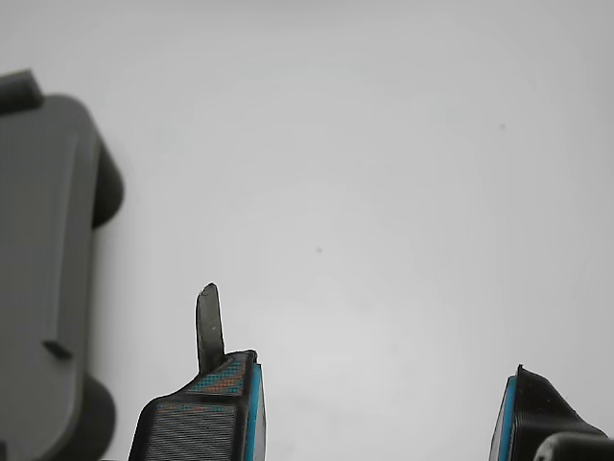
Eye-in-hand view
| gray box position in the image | (38, 270) |
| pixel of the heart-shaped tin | not visible |
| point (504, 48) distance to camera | 36 cm |
